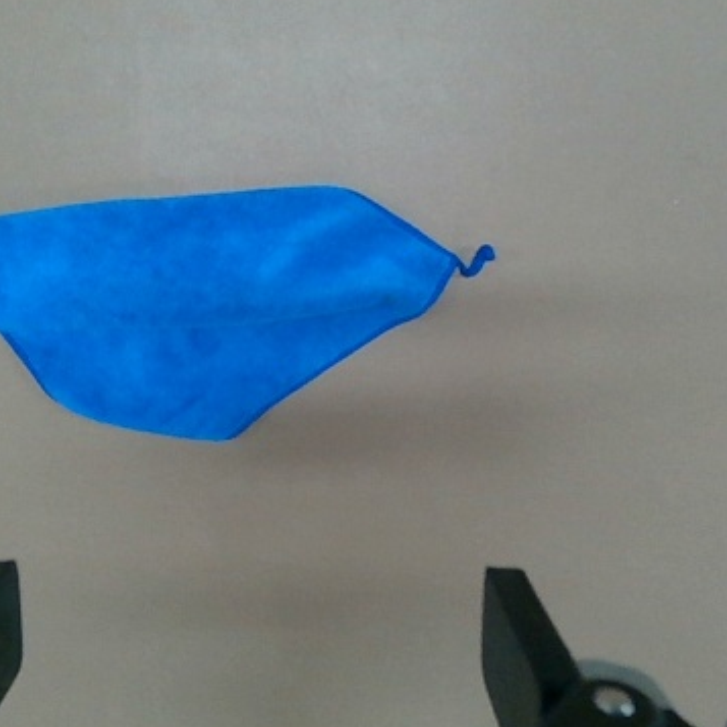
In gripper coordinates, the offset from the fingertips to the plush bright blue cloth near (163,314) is nine centimetres left, zero centimetres up and thirty-eight centimetres forward.
